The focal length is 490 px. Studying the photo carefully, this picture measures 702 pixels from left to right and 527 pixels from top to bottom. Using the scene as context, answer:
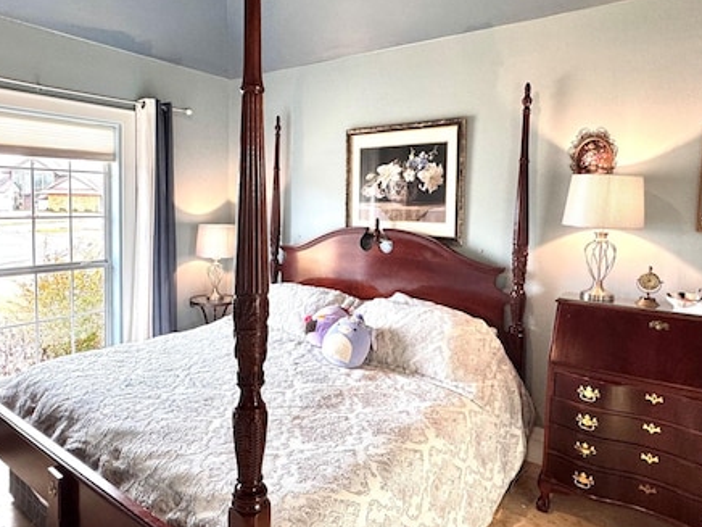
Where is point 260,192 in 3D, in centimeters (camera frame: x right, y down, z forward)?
(-21, -17, 111)

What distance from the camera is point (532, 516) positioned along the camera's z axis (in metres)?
2.49

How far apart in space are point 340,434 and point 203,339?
1.38m

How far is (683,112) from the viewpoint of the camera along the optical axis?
2488 mm

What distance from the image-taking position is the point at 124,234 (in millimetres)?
3484

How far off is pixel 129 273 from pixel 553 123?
2.99 m

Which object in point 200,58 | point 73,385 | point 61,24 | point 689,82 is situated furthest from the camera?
point 200,58

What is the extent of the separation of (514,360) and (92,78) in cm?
325

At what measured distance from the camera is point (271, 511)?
129 cm

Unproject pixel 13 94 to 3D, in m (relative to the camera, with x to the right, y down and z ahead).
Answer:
(-2.07, -1.04, 2.79)

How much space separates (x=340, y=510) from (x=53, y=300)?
284 cm

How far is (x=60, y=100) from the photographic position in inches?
119

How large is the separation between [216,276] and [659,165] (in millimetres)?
3171

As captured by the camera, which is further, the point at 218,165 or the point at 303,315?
the point at 218,165

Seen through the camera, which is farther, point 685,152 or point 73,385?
point 685,152

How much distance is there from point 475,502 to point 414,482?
0.47 metres

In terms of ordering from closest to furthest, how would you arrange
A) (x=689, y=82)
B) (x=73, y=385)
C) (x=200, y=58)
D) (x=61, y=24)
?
1. (x=73, y=385)
2. (x=689, y=82)
3. (x=61, y=24)
4. (x=200, y=58)

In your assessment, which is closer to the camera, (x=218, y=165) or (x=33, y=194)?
(x=33, y=194)

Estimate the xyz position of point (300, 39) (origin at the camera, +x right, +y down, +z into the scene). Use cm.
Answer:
(-38, -163, 344)

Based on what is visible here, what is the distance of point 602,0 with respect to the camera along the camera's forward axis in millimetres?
2584

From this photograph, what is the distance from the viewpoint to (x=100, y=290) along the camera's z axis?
3539 millimetres

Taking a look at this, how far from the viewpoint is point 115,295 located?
356 centimetres

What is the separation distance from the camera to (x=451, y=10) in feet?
9.40
